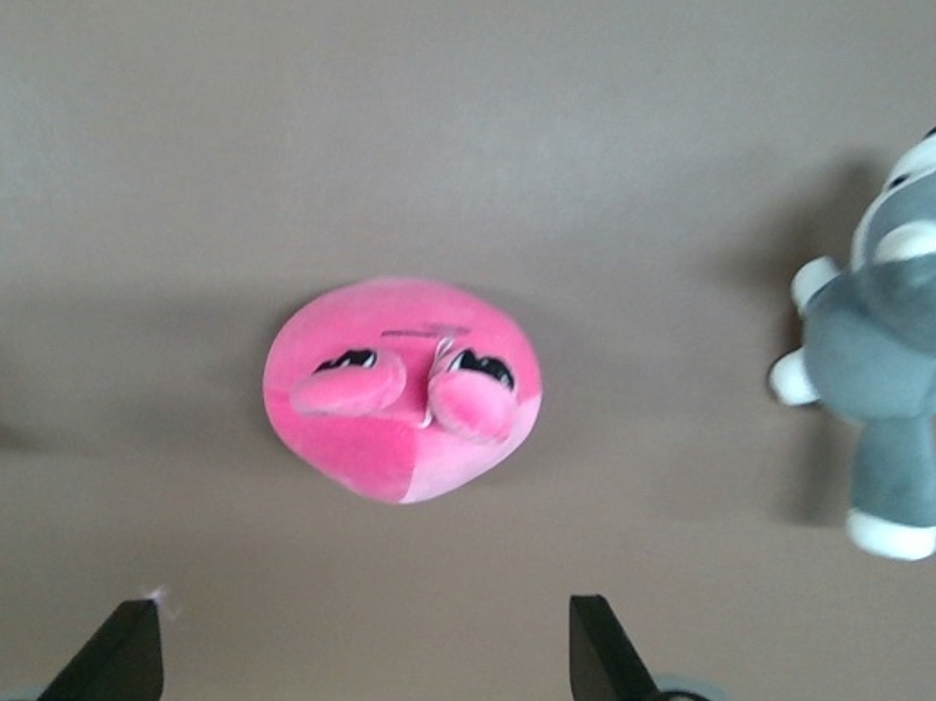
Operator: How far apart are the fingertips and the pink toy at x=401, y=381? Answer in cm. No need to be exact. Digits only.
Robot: 21
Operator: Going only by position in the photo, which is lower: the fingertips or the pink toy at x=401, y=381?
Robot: the fingertips
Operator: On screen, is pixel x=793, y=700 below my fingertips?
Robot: yes
